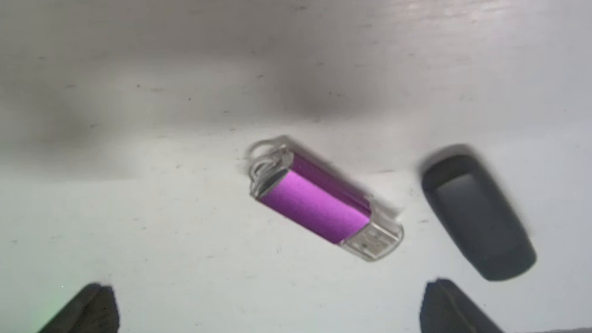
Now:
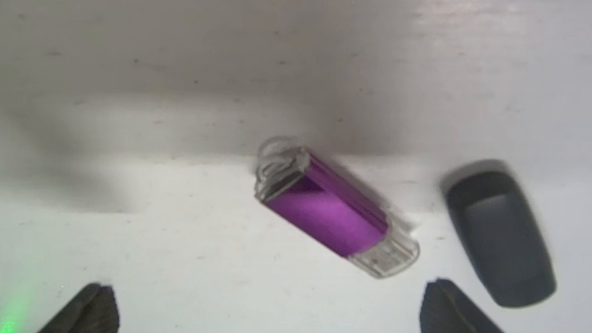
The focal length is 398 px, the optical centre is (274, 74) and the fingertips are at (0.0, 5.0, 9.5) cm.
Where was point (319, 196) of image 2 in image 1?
[306, 189]
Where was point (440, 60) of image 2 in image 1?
[394, 61]
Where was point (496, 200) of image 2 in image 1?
[465, 179]
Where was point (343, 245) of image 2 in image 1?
[333, 233]
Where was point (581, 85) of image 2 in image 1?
[521, 71]
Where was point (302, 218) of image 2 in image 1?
[294, 210]
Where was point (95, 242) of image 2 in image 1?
[115, 247]
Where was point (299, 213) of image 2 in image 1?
[290, 206]
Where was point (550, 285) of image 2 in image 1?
[530, 257]
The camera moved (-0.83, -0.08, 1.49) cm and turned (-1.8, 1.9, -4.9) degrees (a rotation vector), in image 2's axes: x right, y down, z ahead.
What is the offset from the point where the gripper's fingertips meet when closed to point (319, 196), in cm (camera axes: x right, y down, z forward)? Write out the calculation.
In image 1: (306, 189)
Lens distortion: small
With the camera's turn undone = (306, 189) rotated by (1.8, -1.9, 4.9) degrees = (283, 177)
Shift in x = 283 − 319 = -36 px
Pixels from centre = 283 − 274 = 9 px
Depth = (focal length × move right − pixels from centre × move ahead) / shift = (398 × (-0.83) − 9 × 1.49) / (-36) = (-330.34 − 13.41) / (-36) = -343.75 / (-36) = 9.5 cm
Right of the camera ≈ 1.1 cm
Down from the camera ≈ 2.7 cm
From the fingertips = (right, down, depth) − fingertips = (1.1, 2.7, 9.5) − (0.0, 5.0, 9.5) = (1.1, -2.3, 0.0) cm
Between the fingers? no
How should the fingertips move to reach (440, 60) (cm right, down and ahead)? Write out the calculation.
In image 1: (394, 61)
Lens distortion: small
With the camera's turn undone = (394, 61) rotated by (1.8, -1.9, 4.9) degrees = (381, 58)
Shift in x = 381 − 440 = -59 px
Pixels from centre = 381 − 274 = 107 px
Depth = (focal length × move right − pixels from centre × move ahead) / shift = (398 × (-0.83) − 107 × 1.49) / (-59) = (-330.34 − 159.43) / (-59) = -489.77 / (-59) = 8.3 cm
Right of the camera = (x − centre x) × depth / focal length = (440 − 274) × 8.3 / 398 = 3.5 cm
Down from the camera = (y − centre y) × depth / focal length = (60 − 74) × 8.3 / 398 = -0.3 cm
From the fingertips = (right, down, depth) − fingertips = (3.5, -0.3, 8.3) − (0.0, 5.0, 9.5) = (3.5, -5.3, -1.2) cm
Between the fingers? no
